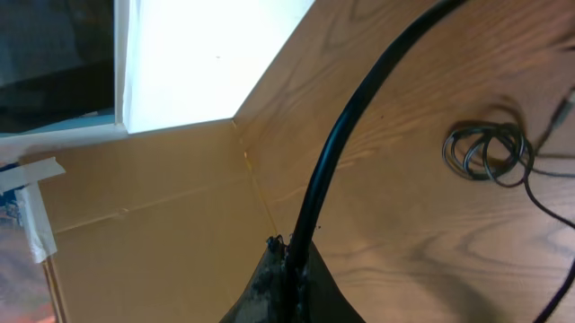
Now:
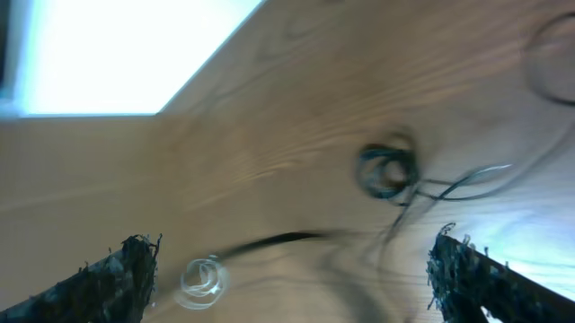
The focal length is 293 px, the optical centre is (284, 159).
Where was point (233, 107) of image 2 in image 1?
[304, 101]
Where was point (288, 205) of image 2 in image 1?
[372, 195]
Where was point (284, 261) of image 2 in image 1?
[372, 252]
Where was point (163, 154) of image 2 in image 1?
[242, 155]
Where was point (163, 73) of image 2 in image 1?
[235, 78]
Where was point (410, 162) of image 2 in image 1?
[519, 136]
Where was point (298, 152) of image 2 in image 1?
[378, 138]
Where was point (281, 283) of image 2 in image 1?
[371, 275]
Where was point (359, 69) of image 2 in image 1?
[441, 40]
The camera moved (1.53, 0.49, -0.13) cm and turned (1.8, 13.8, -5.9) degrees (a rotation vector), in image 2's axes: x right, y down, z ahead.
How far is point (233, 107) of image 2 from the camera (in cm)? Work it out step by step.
Match in image 1: (304, 101)
Lens distortion: small
With the camera's turn undone = (304, 101) rotated by (-1.8, -13.8, 5.9) degrees = (239, 109)
Parallax in x = 239 - 233 = 6 px, too small to triangulate
Estimated depth ≈ 73.1 cm
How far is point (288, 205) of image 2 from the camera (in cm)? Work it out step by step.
Match in image 1: (372, 195)
Lens distortion: small
With the camera's turn undone = (372, 195) rotated by (-1.8, -13.8, 5.9) degrees = (295, 208)
Parallax in x = 295 - 288 = 7 px, too small to triangulate
Estimated depth ≈ 64.7 cm
